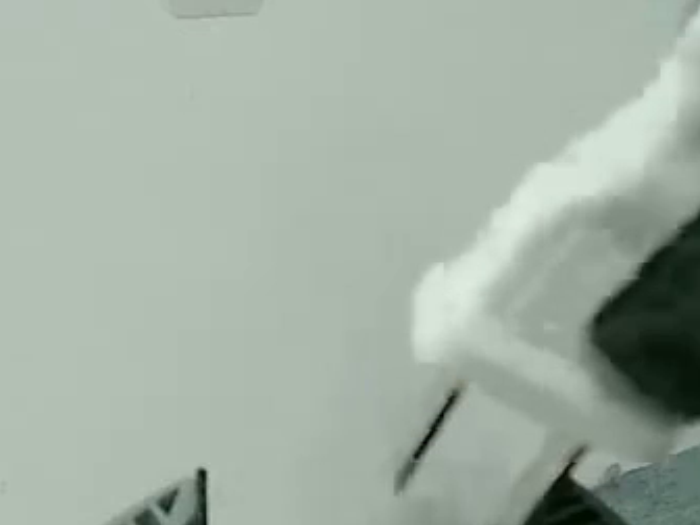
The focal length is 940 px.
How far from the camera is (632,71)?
0.614 m

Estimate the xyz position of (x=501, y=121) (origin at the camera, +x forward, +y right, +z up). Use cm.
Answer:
(57.5, 9.0, 8.4)

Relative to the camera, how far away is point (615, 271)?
8.8 centimetres

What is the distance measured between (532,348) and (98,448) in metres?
0.436

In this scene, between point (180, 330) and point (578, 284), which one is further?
point (180, 330)

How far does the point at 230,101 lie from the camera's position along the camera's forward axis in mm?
508

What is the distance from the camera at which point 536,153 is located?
1.926 ft

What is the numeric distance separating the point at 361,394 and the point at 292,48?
199 millimetres

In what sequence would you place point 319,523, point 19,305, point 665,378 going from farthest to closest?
1. point 319,523
2. point 19,305
3. point 665,378

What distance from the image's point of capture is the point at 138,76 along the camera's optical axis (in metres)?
0.489

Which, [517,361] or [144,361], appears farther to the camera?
[144,361]

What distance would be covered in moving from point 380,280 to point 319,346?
0.053m

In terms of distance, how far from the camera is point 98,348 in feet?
1.595

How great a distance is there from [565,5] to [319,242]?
214 millimetres

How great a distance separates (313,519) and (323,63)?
26.1 centimetres

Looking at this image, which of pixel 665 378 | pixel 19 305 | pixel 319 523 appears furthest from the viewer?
pixel 319 523

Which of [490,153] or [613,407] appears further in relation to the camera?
[490,153]

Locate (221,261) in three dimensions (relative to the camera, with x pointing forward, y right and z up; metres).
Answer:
(0.510, -0.070, 0.001)

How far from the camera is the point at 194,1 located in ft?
1.639

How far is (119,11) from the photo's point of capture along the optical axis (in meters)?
0.484

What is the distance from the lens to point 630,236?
0.088m

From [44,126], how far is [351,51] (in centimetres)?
17.3

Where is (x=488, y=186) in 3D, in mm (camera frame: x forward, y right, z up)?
(573, 83, 45)
